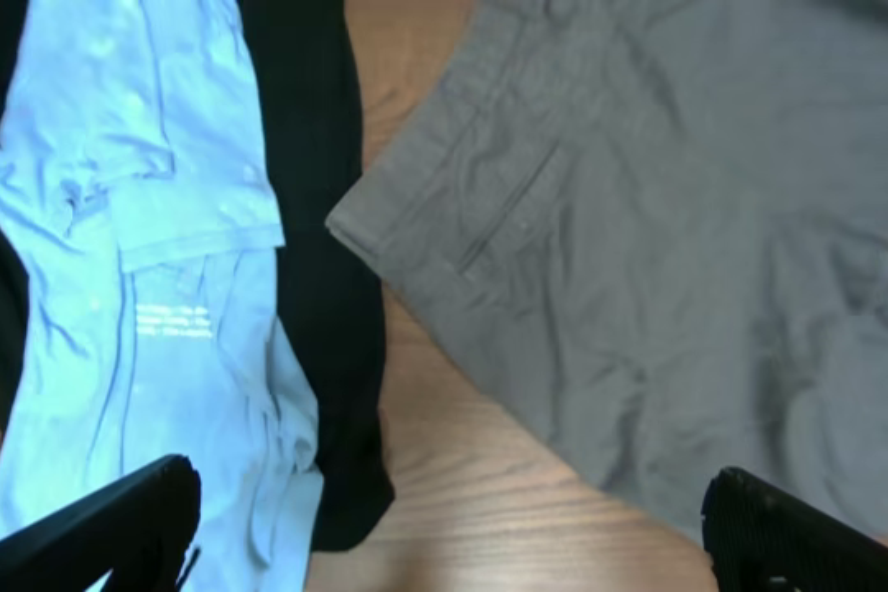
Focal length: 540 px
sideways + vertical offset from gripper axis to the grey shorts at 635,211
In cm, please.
right: 14.1, down: 5.1
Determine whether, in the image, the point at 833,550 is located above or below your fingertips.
below
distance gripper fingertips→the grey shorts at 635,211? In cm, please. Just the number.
36.7
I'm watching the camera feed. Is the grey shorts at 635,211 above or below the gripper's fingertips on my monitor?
above
